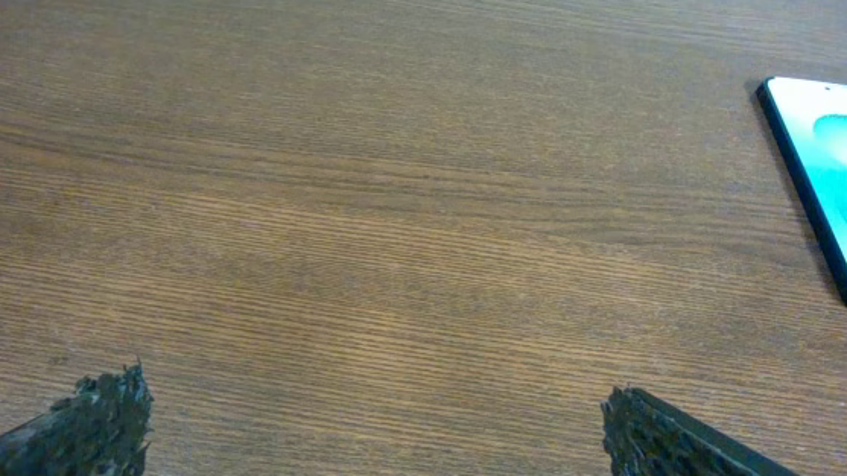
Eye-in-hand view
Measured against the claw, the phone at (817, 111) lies right.
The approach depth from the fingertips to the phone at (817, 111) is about 8.5 inches.
